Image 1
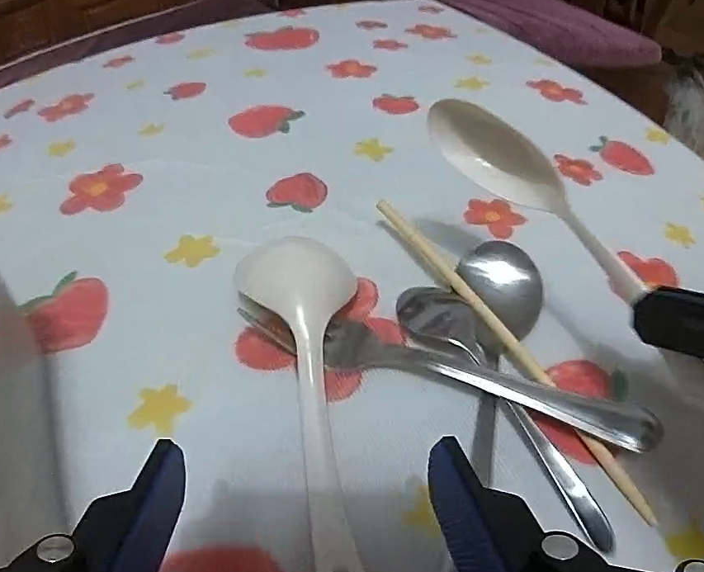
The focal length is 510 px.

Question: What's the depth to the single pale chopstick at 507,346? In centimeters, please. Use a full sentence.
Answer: The single pale chopstick at 507,346 appears at a camera distance of 20.4 cm.

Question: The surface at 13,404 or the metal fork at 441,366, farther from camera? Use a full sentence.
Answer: From the camera's viewpoint, the farther of the surface at 13,404 and the metal fork at 441,366 is the metal fork at 441,366.

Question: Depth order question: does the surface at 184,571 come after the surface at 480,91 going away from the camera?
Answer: nope

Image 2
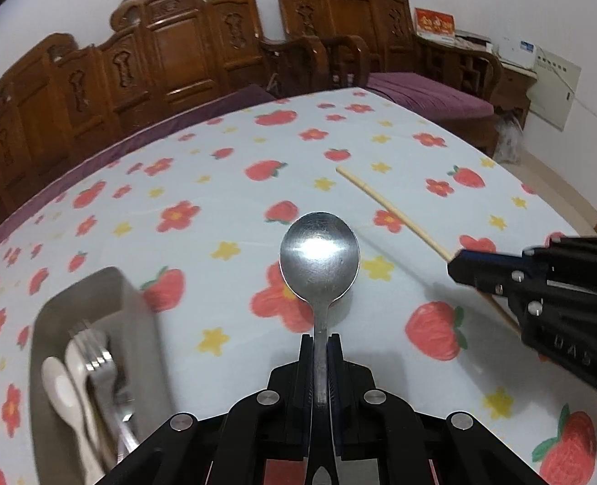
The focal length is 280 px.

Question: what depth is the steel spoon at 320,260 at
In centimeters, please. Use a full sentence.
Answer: The distance from the camera to the steel spoon at 320,260 is 14.0 cm.

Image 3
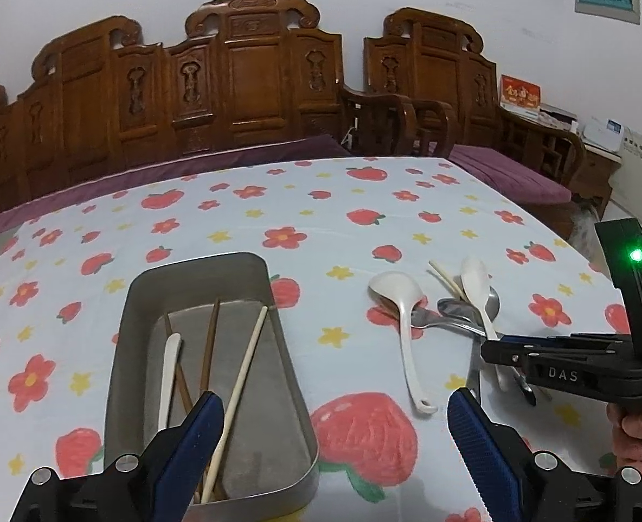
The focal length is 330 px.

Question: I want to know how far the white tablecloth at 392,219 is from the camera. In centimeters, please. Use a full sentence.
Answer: Seen from the camera, the white tablecloth at 392,219 lies at a depth of 46.9 cm.

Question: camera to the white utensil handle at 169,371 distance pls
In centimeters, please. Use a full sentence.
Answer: The white utensil handle at 169,371 lies at roughly 23.0 cm from the camera.

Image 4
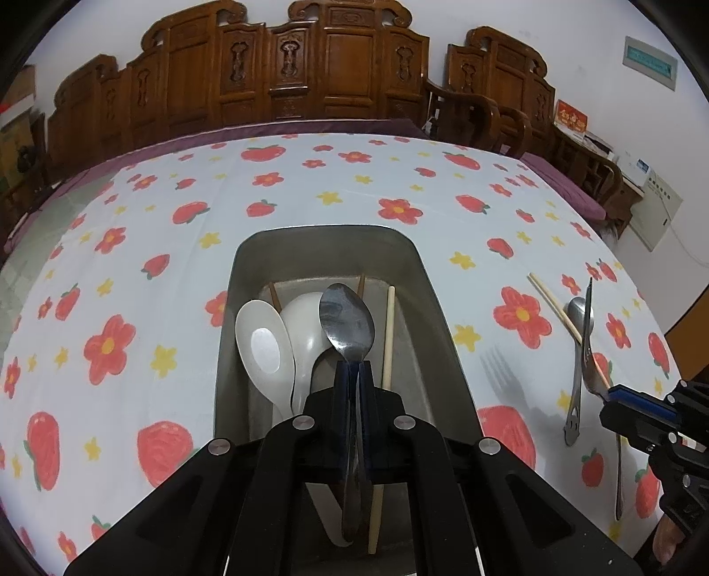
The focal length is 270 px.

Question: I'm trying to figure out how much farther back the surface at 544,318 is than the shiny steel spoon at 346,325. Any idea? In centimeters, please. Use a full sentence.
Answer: Subtracting the depth of the shiny steel spoon at 346,325 from that of the surface at 544,318 gives 8.5 cm.

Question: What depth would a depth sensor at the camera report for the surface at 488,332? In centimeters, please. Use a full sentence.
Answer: The surface at 488,332 lies at roughly 21.0 cm from the camera.

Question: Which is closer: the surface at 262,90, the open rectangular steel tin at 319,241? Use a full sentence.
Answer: Checking the surface at 262,90 against the open rectangular steel tin at 319,241, the one with less depth is the open rectangular steel tin at 319,241.

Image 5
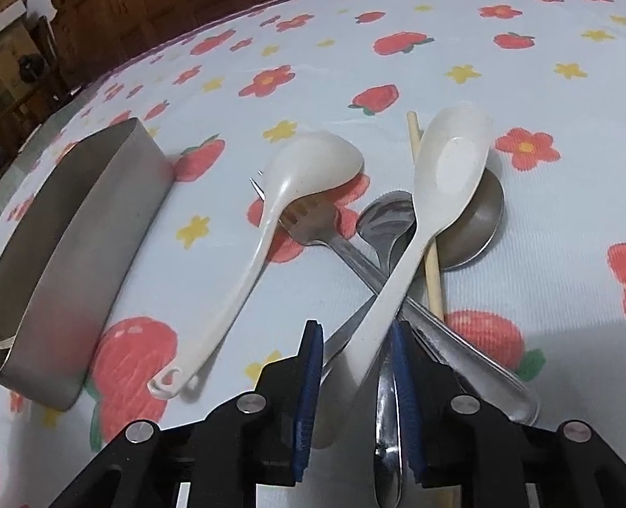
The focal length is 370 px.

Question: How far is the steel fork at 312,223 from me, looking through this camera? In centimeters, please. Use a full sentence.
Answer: From the lens, the steel fork at 312,223 is about 17.9 cm away.

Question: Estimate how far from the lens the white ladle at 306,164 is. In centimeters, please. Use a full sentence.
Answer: Looking through the camera, the white ladle at 306,164 is about 18.4 cm away.

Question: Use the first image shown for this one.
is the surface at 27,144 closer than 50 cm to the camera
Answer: yep

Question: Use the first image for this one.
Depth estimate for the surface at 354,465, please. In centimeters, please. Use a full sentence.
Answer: The camera's distance to the surface at 354,465 comes out to 17.4 cm.

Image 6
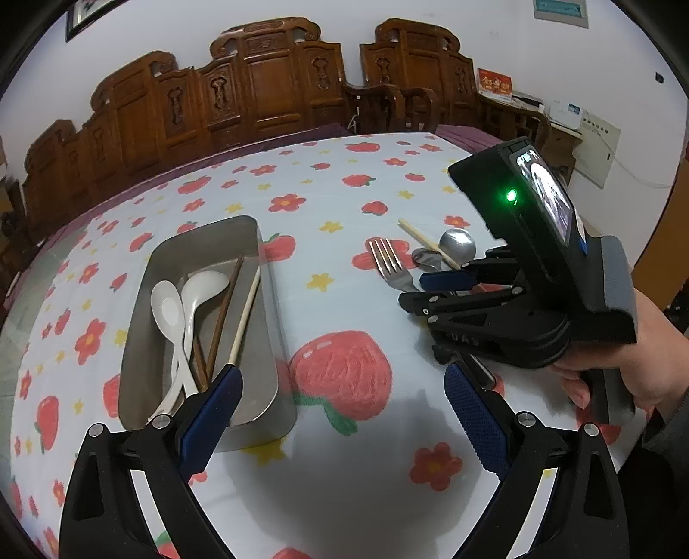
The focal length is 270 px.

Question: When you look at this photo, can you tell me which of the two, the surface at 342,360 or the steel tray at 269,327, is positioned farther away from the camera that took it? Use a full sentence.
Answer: Measured from the camera, the farther of the surface at 342,360 and the steel tray at 269,327 is the surface at 342,360.

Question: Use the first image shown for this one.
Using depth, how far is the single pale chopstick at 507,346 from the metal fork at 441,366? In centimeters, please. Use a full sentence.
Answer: The segment joining the single pale chopstick at 507,346 and the metal fork at 441,366 has a length of 3.1 cm.

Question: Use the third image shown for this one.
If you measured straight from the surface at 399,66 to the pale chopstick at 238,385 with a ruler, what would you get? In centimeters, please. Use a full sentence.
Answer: The Euclidean distance from the surface at 399,66 to the pale chopstick at 238,385 measures 144.4 cm.

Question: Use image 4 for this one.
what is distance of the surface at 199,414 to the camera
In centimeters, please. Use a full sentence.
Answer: Relative to the camera, the surface at 199,414 sits at a depth of 14.8 cm.

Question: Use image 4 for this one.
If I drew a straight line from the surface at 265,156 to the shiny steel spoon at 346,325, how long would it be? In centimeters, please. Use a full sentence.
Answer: From the surface at 265,156 to the shiny steel spoon at 346,325 it is 39.2 cm.

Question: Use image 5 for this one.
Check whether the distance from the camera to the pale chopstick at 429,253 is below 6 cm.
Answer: nope

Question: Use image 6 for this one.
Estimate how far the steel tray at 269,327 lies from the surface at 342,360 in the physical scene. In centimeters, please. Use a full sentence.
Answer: The steel tray at 269,327 lies at a distance from the surface at 342,360 of about 6.6 cm.

